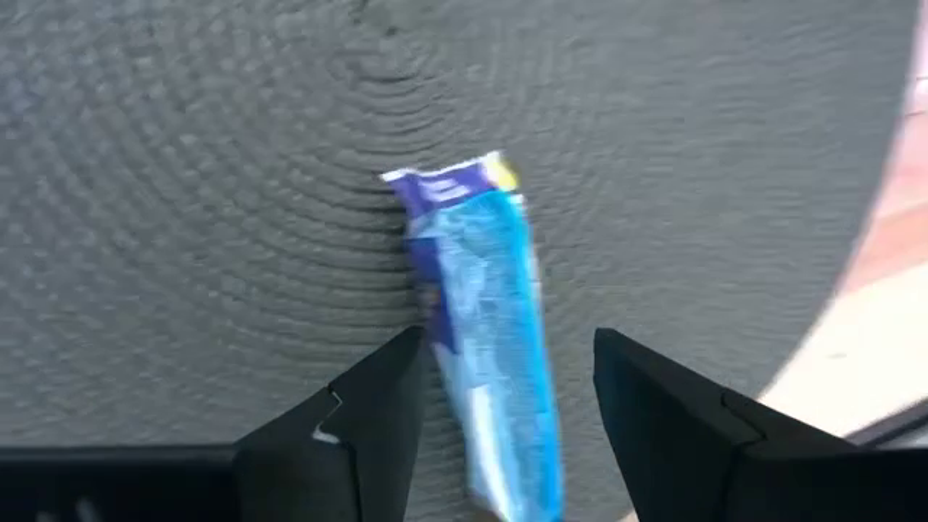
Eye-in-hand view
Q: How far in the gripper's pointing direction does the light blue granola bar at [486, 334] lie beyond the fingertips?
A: 10 mm
